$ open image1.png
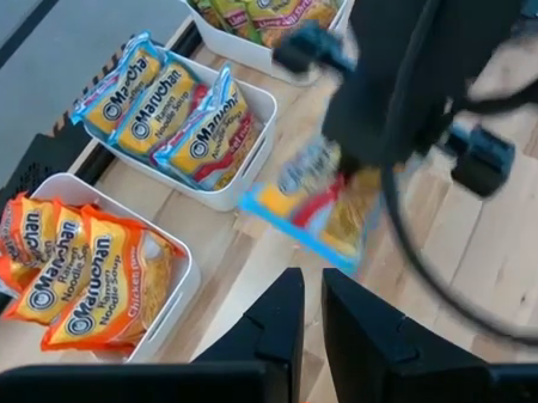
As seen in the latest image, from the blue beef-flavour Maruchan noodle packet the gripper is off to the right.
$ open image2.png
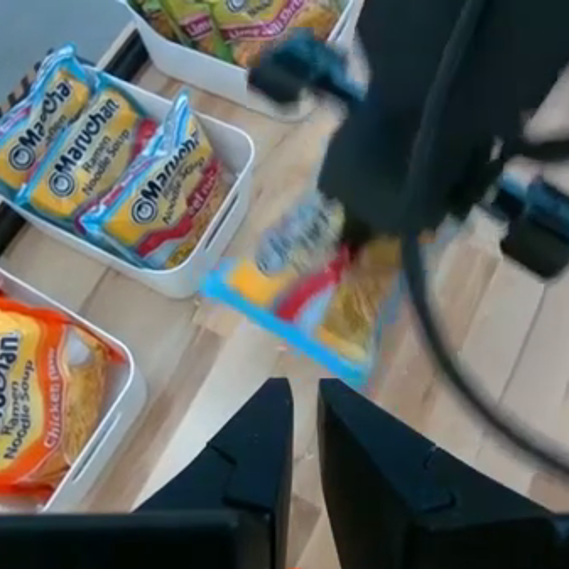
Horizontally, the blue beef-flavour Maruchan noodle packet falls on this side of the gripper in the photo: left
